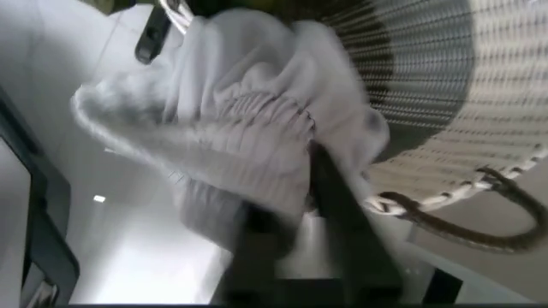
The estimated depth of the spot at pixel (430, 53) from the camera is 0.507 metres.
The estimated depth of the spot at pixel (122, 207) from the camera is 0.574 metres.
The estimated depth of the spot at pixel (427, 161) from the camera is 0.351 metres.
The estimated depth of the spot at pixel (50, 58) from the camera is 0.483 metres.
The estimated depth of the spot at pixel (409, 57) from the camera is 0.544 metres.
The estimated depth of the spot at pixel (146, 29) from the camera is 0.517 metres.
